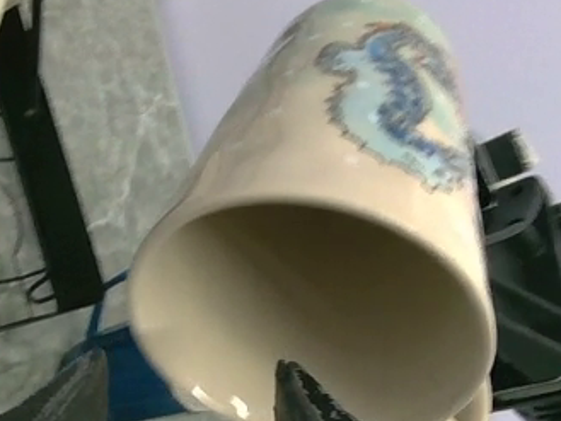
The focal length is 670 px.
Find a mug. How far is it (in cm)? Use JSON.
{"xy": [319, 237], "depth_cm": 22.9}
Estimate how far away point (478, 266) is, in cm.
15.8
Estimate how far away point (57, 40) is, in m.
0.654
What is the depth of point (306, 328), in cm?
21.3
